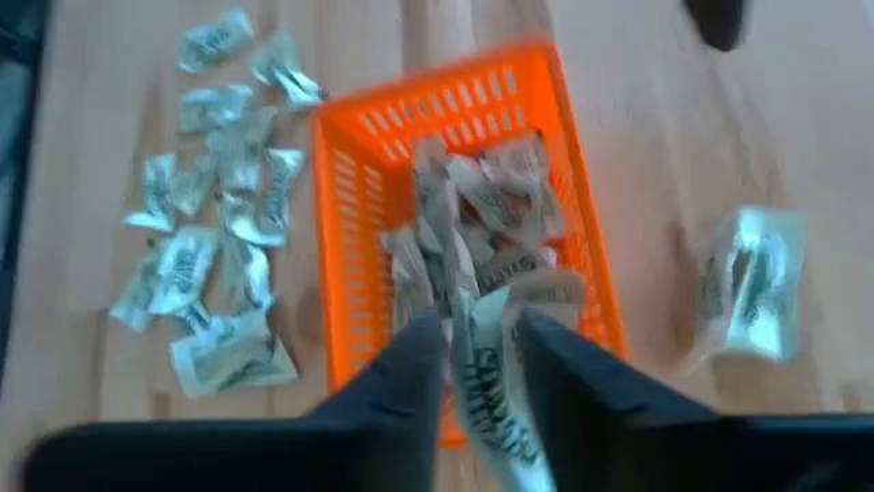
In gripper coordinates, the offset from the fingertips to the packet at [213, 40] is 176 mm to the left, 84 mm up and 252 mm forward.
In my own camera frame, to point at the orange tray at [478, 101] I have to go up.
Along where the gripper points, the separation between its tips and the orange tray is 124 mm.
